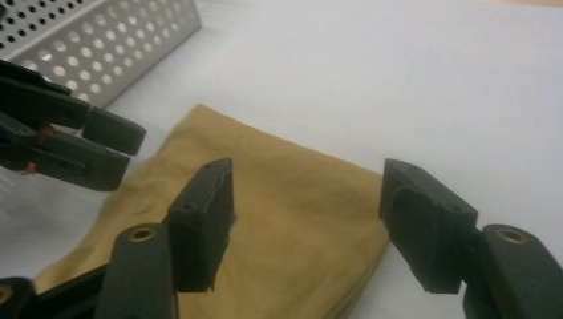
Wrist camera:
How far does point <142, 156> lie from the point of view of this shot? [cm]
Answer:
Around 25.1 centimetres.
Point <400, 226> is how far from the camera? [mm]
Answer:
About 88 millimetres from the camera.
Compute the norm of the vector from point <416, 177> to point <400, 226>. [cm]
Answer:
Close to 1.6 centimetres.
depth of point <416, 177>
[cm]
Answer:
The camera is 8.6 centimetres from point <416, 177>.
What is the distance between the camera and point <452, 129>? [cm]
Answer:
It's roughly 21.2 centimetres from the lens.
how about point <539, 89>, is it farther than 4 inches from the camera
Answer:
yes
